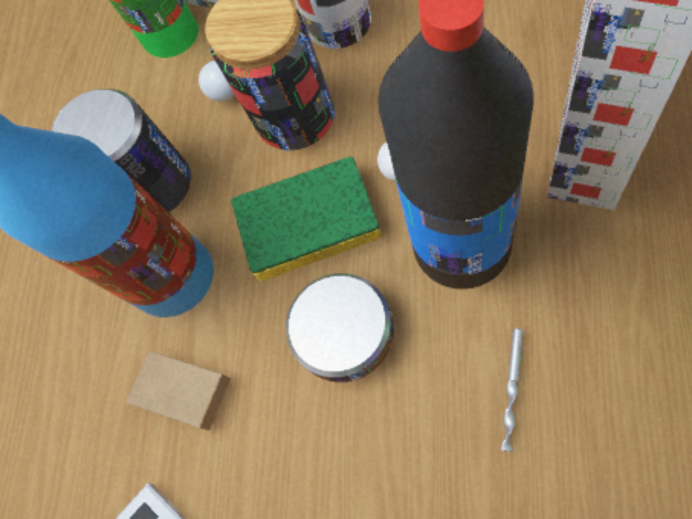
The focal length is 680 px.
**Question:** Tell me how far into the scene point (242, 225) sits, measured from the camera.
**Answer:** 60.0 cm

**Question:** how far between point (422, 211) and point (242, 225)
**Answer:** 21.3 cm

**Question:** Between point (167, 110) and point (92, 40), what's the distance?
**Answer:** 12.9 cm

